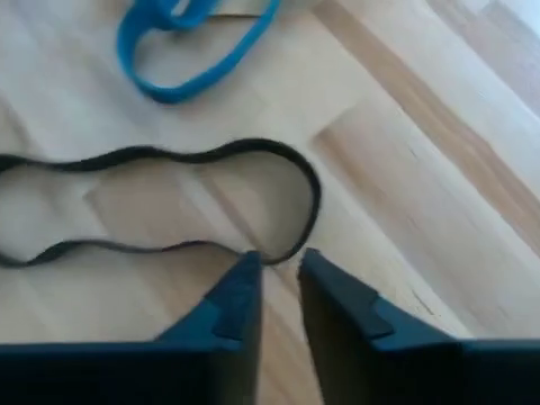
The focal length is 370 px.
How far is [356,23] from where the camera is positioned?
171mm

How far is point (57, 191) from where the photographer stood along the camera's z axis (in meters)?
0.153

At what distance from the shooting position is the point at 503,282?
15.9cm

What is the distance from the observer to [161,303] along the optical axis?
5.89 inches

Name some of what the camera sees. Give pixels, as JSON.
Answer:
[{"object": "black band", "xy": [132, 203]}]

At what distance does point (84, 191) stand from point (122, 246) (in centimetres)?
3.0

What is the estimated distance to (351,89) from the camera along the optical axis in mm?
166

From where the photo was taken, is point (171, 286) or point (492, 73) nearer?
point (171, 286)

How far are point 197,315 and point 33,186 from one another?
129mm

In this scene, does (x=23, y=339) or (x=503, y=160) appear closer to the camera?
(x=23, y=339)

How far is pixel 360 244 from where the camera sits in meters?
0.158

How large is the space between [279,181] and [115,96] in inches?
3.28

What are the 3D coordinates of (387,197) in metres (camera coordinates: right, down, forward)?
(0.051, -0.002, 0.161)

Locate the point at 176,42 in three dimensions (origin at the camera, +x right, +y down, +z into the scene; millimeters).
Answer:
(-43, -74, 165)

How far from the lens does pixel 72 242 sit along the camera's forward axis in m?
0.150

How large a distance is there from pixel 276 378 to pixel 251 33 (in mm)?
147

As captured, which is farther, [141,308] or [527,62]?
[527,62]

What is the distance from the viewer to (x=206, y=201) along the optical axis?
0.513 ft
